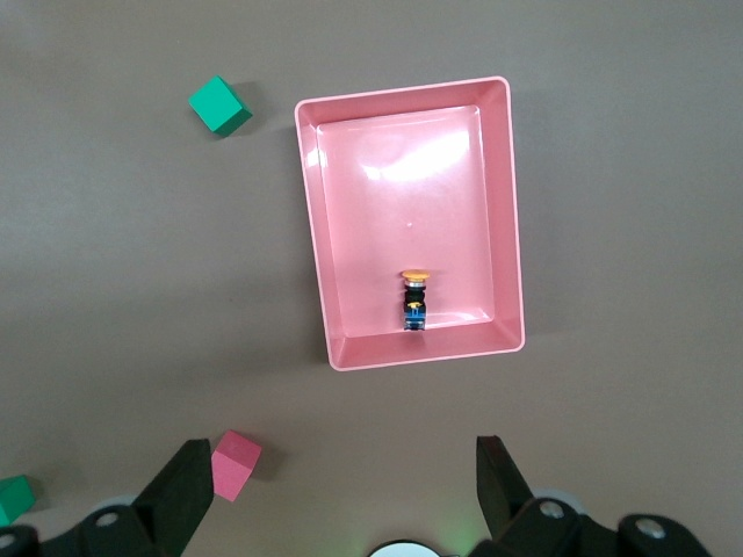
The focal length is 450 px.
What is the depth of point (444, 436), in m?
0.68
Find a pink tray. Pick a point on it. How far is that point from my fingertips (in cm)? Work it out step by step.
Where the fingertips would meet: at (344, 443), depth ~ 16.4 cm
Pink tray: at (409, 167), depth ~ 60.5 cm
Ahead = object depth - fingertip depth = 60.5 - 16.4 = 44.1 cm
Right of the fingertips ~ 5.8 cm
Down from the fingertips ~ -21.2 cm
Distance = sqrt(ahead**2 + right**2 + down**2) = sqrt(44.1**2 + 5.8**2 + (-21.2)**2) = 49.3 cm
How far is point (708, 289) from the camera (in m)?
0.63
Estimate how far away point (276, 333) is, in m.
0.65
